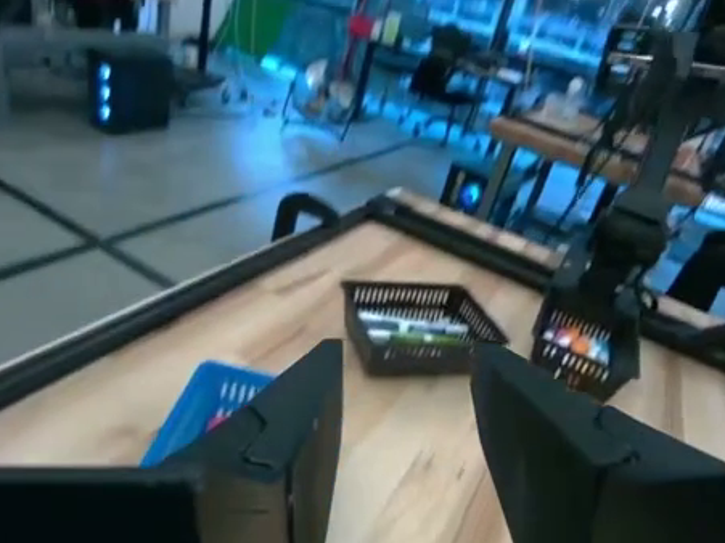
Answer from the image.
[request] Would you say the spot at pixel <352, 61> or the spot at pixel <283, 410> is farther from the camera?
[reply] The spot at pixel <352, 61>.
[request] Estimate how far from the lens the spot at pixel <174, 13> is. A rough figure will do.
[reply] Around 454 centimeters.
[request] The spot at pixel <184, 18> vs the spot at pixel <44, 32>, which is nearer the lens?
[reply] The spot at pixel <44, 32>.
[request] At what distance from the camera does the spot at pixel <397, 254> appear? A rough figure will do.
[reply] Around 77 centimeters.
